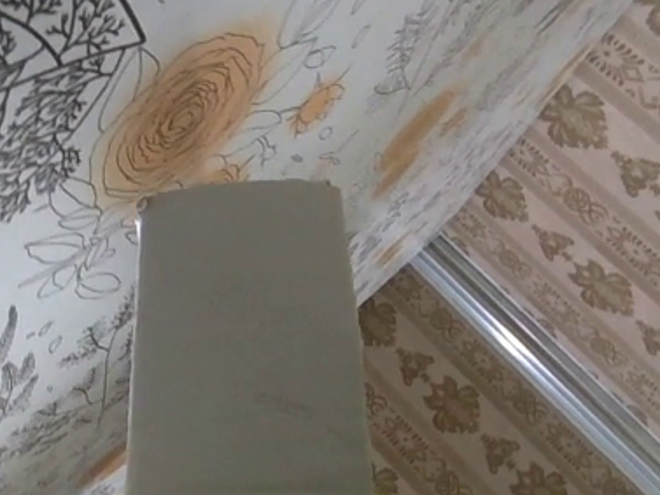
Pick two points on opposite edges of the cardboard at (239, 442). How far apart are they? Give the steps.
Real size ≈ 2.8 cm
Edge pixels: (130, 442), (366, 442)
Size in pixels = 366 - 130 = 236 px
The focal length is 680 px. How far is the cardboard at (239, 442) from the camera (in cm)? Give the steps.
Depth = focal length * real size / size in pixels = 680 * 2.8 / 236 = 8.1 cm
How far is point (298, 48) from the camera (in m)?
0.14
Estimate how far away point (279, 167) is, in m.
0.19
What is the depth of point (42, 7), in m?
0.08
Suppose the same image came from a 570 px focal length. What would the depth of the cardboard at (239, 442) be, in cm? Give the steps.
Depth = focal length * real size / size in pixels = 570 * 2.8 / 236 = 6.8 cm
